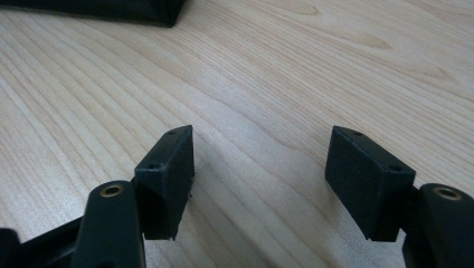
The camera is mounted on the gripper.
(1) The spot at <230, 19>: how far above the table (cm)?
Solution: About 0 cm
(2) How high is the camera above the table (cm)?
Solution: About 10 cm
